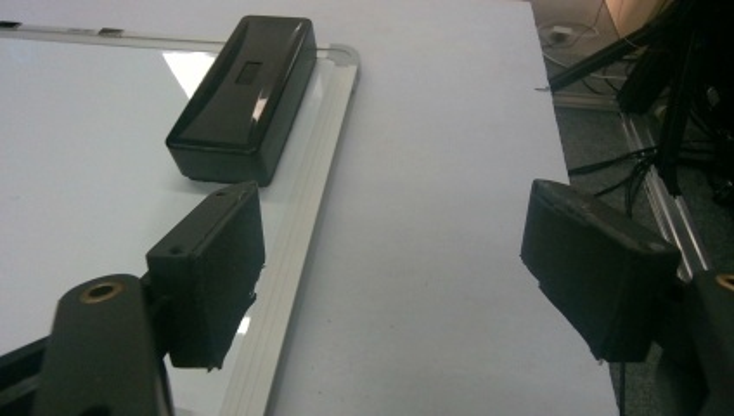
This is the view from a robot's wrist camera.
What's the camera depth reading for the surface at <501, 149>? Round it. About 0.23 metres
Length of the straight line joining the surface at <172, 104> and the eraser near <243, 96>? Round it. About 0.08 metres
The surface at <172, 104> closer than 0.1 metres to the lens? No
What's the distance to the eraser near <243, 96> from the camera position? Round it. About 0.21 metres
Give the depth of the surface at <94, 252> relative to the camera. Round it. About 0.19 metres
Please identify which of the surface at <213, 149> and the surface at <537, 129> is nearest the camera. The surface at <213, 149>
